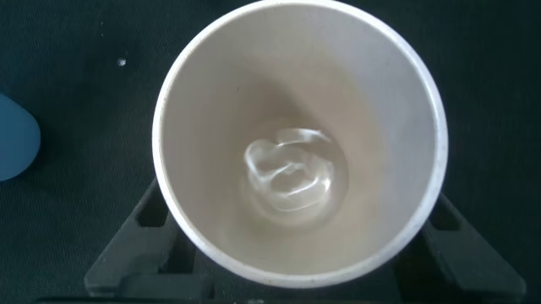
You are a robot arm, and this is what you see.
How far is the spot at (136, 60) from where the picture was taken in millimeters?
Its depth is about 194 mm.

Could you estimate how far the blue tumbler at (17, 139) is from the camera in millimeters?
Maybe 169 mm.

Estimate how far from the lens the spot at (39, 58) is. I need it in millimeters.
About 199 mm from the camera.

